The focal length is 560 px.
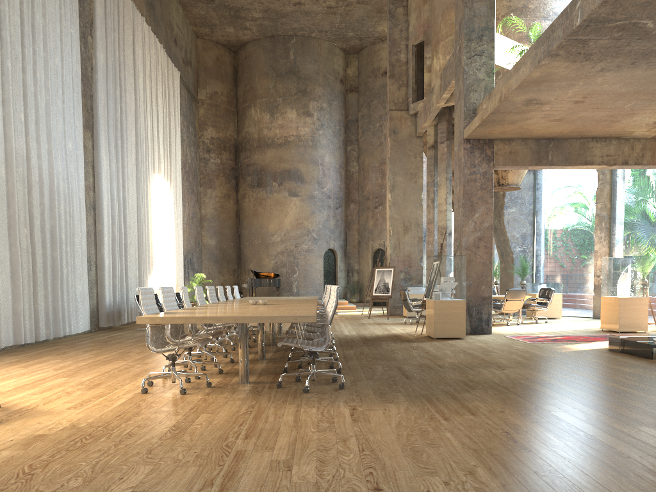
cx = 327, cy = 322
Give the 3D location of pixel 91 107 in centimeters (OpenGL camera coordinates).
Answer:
(-537, 488, -1280)

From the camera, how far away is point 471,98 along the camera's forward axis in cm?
1098

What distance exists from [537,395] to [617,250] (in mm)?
27105

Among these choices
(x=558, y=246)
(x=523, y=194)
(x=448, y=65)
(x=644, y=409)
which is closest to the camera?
(x=644, y=409)

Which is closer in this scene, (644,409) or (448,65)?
(644,409)

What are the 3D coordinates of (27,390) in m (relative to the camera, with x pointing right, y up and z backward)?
(-3.01, -0.68, -5.64)

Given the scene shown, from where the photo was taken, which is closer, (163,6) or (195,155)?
(163,6)

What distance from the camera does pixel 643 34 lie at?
6.42 metres

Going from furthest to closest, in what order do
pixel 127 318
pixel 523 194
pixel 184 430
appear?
pixel 523 194 → pixel 127 318 → pixel 184 430

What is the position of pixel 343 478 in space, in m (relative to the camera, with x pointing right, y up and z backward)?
(0.08, -0.84, -3.02)

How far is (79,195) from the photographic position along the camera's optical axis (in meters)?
11.7

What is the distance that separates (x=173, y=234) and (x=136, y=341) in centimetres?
940

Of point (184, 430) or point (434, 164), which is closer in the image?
point (184, 430)

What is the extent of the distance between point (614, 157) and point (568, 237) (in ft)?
79.1

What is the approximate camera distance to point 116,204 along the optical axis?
536 inches

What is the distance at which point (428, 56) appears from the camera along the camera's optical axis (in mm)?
16937

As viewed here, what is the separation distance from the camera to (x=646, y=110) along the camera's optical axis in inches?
365

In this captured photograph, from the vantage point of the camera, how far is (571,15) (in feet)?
20.7

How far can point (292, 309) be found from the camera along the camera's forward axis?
20.2ft

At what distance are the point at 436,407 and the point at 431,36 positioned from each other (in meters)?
15.4

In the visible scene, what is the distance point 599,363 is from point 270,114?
20322 millimetres

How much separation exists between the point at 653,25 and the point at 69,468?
23.5 feet

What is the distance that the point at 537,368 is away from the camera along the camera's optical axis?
684cm
